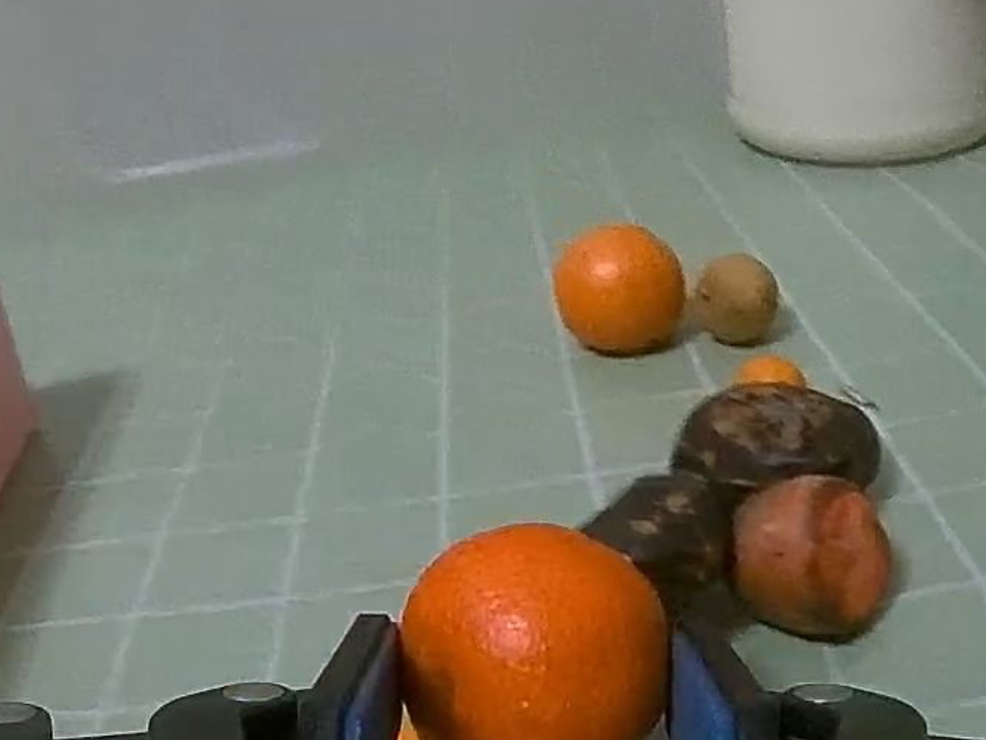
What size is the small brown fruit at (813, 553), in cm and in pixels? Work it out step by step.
Actual size ≈ 3.1 cm
Edge pixels: (813, 476), (813, 636)
Apparent size = 636 - 476 = 160 px
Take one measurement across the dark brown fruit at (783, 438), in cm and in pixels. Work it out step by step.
Actual size ≈ 4.5 cm
Edge pixels: (677, 443), (876, 434)
Apparent size = √((876 - 677)² + (443 - 434)²) = 199 px
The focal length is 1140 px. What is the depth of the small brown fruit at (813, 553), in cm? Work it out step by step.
Distance from the camera = focal length × actual size / apparent size = 1140 × 3.1 / 160 = 22.1 cm
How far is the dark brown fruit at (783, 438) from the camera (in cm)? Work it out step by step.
Distance from the camera = focal length × actual size / apparent size = 1140 × 4.5 / 199 = 25.8 cm
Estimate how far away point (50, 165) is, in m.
0.590
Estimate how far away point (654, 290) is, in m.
0.332
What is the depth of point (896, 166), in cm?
46.8
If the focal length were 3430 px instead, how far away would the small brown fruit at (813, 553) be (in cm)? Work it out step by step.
Distance from the camera = focal length × actual size / apparent size = 3430 × 3.1 / 160 = 66.5 cm
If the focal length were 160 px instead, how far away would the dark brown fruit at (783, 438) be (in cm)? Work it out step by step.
Distance from the camera = focal length × actual size / apparent size = 160 × 4.5 / 199 = 3.6 cm
